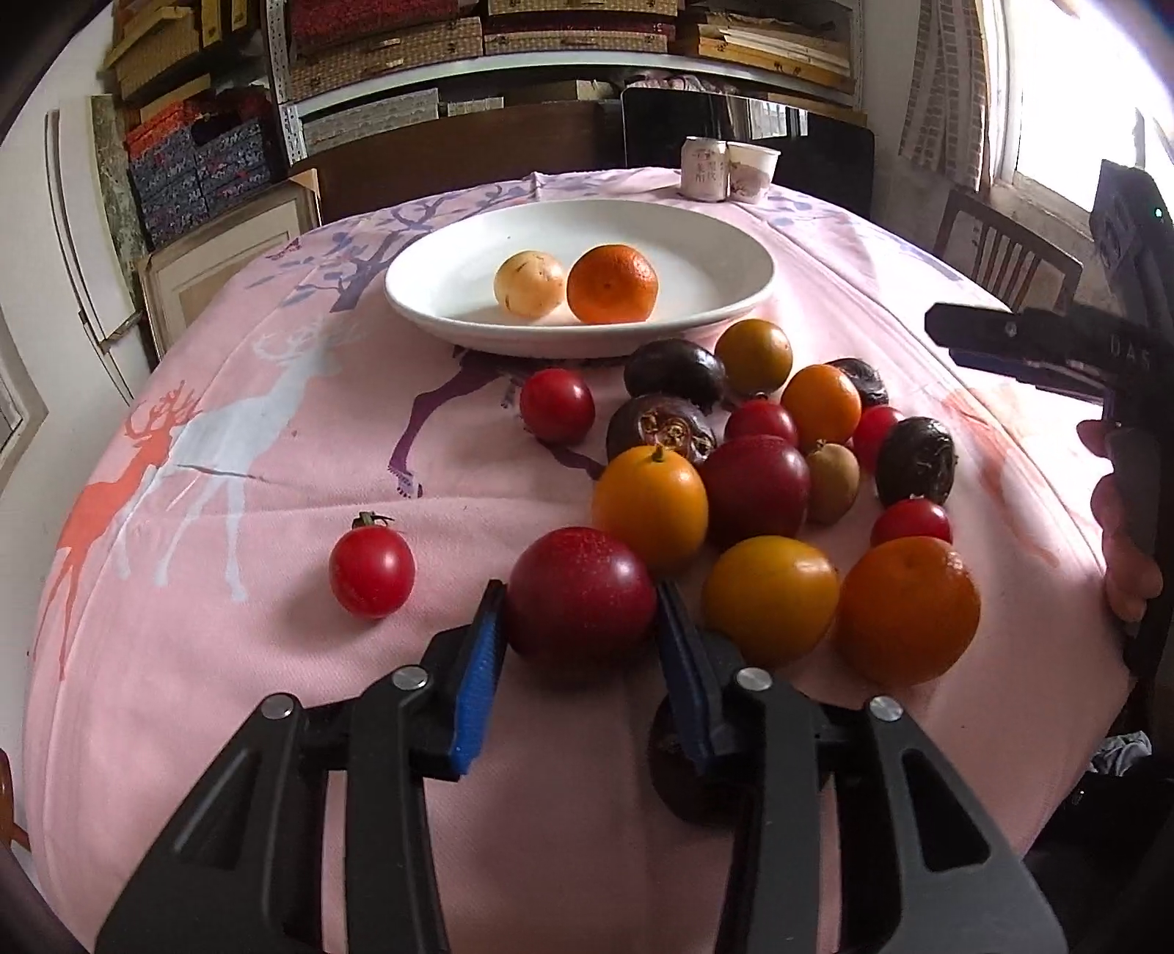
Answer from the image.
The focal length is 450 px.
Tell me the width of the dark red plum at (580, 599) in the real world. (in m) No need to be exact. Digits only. 0.04
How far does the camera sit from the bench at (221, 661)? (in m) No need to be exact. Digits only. 0.11
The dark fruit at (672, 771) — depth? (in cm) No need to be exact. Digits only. 9
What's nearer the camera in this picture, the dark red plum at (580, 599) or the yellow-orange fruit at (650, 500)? dark red plum
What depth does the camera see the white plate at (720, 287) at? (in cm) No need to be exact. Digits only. 27
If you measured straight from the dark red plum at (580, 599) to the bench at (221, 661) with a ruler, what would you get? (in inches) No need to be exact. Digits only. 5
